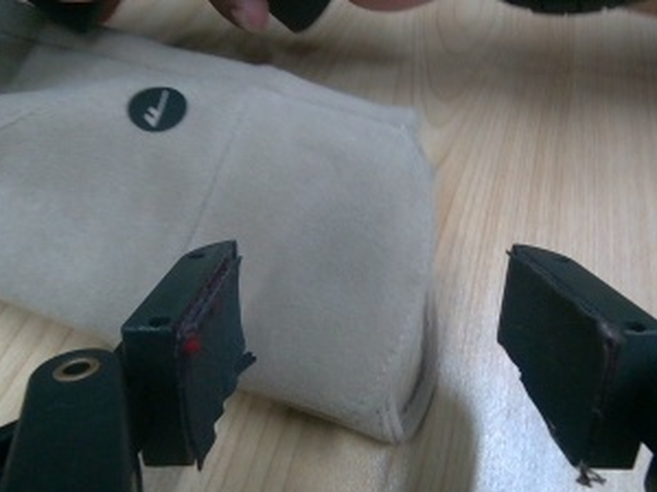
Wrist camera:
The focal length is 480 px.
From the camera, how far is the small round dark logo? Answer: around 4.8 inches
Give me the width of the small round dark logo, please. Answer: around 0.5 inches
